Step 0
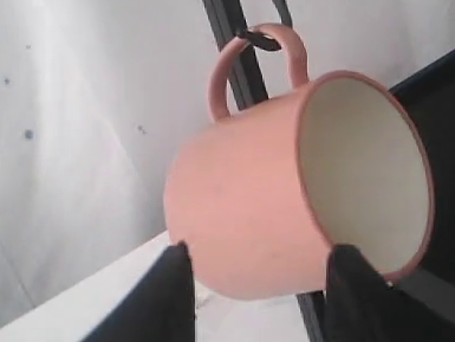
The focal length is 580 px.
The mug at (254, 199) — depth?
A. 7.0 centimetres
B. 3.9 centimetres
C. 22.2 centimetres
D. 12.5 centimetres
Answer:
C. 22.2 centimetres
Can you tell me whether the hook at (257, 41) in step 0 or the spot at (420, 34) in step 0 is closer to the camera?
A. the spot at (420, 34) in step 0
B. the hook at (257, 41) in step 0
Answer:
B. the hook at (257, 41) in step 0
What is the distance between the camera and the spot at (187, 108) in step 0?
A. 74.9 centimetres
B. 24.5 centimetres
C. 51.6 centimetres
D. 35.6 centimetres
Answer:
A. 74.9 centimetres
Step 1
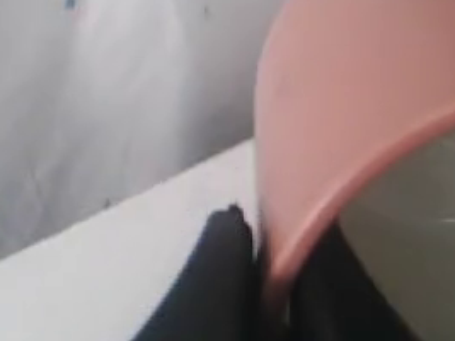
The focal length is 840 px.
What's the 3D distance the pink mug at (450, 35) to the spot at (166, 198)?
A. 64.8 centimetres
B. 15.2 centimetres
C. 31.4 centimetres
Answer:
A. 64.8 centimetres
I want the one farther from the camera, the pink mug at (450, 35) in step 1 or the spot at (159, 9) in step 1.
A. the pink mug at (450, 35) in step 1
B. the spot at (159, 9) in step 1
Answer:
B. the spot at (159, 9) in step 1
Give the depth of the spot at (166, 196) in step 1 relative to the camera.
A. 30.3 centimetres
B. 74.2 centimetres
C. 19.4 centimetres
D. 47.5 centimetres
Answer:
B. 74.2 centimetres
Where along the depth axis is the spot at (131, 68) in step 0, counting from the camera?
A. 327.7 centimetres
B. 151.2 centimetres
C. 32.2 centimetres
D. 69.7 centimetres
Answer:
D. 69.7 centimetres
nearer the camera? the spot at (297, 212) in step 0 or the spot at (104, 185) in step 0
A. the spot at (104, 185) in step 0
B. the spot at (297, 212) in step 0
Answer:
B. the spot at (297, 212) in step 0
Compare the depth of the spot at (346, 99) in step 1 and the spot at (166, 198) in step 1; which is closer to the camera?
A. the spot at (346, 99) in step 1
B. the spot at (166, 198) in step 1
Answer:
A. the spot at (346, 99) in step 1
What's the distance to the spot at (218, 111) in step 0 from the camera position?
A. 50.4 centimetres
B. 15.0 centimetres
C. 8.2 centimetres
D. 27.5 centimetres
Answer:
D. 27.5 centimetres
